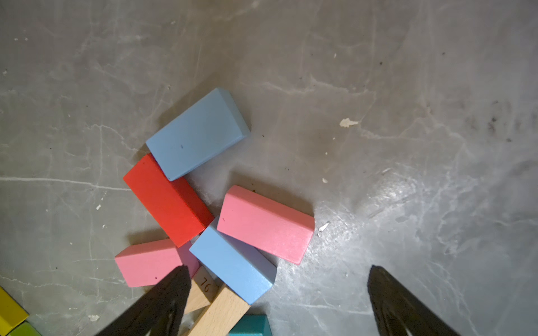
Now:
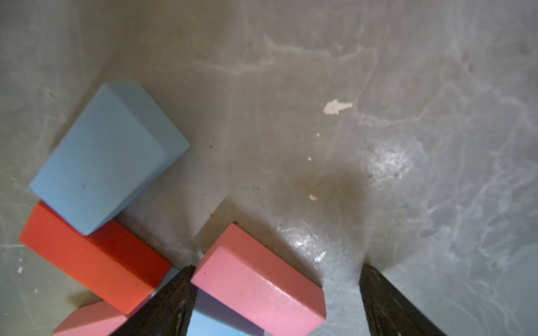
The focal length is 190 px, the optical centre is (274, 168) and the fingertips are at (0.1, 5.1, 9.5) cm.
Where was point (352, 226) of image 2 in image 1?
[348, 205]
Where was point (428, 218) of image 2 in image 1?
[401, 207]
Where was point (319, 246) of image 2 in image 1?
[323, 218]
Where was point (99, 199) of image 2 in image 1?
[188, 157]
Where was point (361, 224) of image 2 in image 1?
[355, 205]
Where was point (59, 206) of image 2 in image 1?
[160, 158]
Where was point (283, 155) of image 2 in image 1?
[309, 149]
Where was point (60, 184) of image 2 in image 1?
[167, 143]
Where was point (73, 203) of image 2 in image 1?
[170, 157]
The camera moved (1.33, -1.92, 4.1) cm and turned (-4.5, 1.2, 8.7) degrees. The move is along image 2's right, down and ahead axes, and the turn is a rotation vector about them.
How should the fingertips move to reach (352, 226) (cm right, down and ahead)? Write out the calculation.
Same point in image 1: (348, 205)
Lens distortion: small
With the camera's turn undone = (348, 205) rotated by (4.5, -1.2, -8.7) degrees = (346, 178)
Parallax in y = 178 − 226 = -48 px
Pixels from centre = 178 − 168 = 10 px
Depth = (focal length × move down − pixels from centre × move ahead) ÷ parallax = (190 × (-1.92) − 10 × 4.1) ÷ (-48) = (-364.8 − 41) ÷ (-48) = -405.8 ÷ (-48) = 8.5 cm
Right of the camera ≈ 3.4 cm
Down from the camera ≈ 2.4 cm
Offset = (right, down, depth) − fingertips = (3.4, 2.4, 8.5) − (0.1, 5.1, 9.5) = (3.3, -2.7, -1.0) cm
Between the fingers? no
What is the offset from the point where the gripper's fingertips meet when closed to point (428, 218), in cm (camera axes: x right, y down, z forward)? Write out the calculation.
Same point in image 1: (401, 207)
Lens distortion: small
With the camera's turn undone = (401, 207) rotated by (4.5, -1.2, -8.7) degrees = (397, 172)
Parallax in y = 172 − 218 = -46 px
Pixels from centre = 172 − 168 = 4 px
Depth = (focal length × move down − pixels from centre × move ahead) ÷ parallax = (190 × (-1.92) − 4 × 4.1) ÷ (-46) = (-364.8 − 16.4) ÷ (-46) = -381.2 ÷ (-46) = 8.3 cm
Right of the camera ≈ 6.7 cm
Down from the camera ≈ 2.0 cm
Offset = (right, down, depth) − fingertips = (6.7, 2.0, 8.3) − (0.1, 5.1, 9.5) = (6.6, -3.1, -1.2) cm
Between the fingers? no
